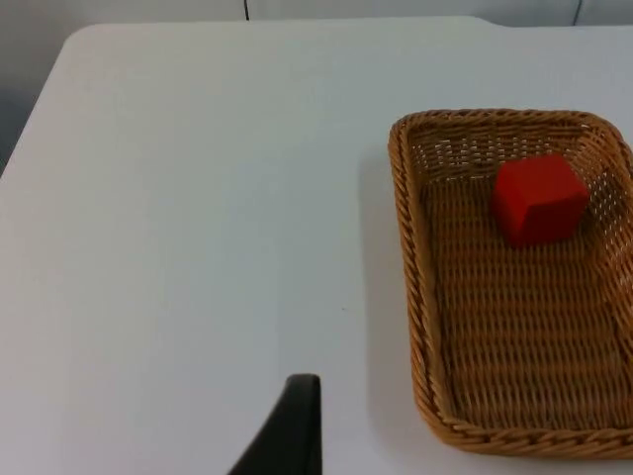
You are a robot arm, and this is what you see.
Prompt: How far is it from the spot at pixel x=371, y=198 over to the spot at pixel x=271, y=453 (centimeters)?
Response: Somewhere around 44 cm.

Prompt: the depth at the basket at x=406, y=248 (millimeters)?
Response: Maybe 430 mm.

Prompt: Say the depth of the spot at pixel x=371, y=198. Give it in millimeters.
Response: 543 mm from the camera.

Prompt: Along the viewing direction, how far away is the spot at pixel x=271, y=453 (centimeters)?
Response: About 12 cm.

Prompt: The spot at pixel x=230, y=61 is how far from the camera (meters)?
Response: I'd estimate 0.68 m.

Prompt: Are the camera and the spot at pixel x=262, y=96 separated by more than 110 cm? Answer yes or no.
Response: no

